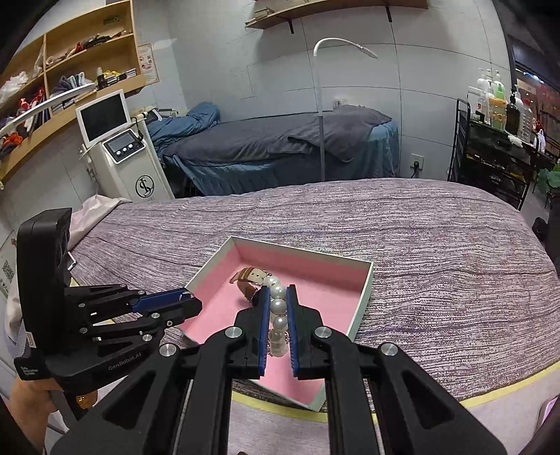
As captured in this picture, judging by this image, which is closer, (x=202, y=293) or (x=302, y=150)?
(x=202, y=293)

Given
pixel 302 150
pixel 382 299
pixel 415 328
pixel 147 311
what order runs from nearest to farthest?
pixel 147 311, pixel 415 328, pixel 382 299, pixel 302 150

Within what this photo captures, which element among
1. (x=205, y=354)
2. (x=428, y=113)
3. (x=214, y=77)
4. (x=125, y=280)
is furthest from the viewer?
(x=214, y=77)

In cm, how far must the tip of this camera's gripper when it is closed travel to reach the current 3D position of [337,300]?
12.4

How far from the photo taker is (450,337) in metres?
0.147

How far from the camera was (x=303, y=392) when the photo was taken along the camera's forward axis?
0.525ft

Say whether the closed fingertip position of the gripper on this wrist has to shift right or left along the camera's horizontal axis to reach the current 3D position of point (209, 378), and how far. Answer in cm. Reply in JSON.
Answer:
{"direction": "left", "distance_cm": 2.2}

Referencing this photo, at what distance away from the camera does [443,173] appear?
3.282 feet

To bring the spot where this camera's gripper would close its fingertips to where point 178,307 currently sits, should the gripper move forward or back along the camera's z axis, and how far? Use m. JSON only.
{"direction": "forward", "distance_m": 0.029}

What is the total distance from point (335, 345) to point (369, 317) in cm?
16.0

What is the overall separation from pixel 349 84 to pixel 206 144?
3.222 ft

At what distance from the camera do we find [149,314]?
13.7cm

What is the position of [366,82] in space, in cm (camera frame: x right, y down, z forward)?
(52.6, -92.7, 97.7)

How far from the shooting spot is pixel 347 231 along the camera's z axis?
312 millimetres

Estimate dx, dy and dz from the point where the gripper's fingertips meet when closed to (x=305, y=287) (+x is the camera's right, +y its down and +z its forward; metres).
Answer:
(0.030, 0.027, 0.127)

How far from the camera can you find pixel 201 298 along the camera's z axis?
0.265 metres

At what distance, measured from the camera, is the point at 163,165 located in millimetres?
1481

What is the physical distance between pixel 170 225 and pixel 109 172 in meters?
0.821

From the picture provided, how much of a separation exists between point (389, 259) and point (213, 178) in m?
1.188

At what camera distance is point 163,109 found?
1829 mm

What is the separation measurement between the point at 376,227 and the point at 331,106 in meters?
1.290

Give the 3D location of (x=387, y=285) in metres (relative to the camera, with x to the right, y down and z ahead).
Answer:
(0.125, 0.057, 0.221)

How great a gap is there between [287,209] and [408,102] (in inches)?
45.06

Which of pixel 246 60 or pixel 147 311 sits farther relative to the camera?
pixel 246 60

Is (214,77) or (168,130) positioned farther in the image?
(214,77)

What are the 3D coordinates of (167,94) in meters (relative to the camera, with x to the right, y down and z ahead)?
(-1.309, -1.647, 1.847)

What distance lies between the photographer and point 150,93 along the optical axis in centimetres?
168.6
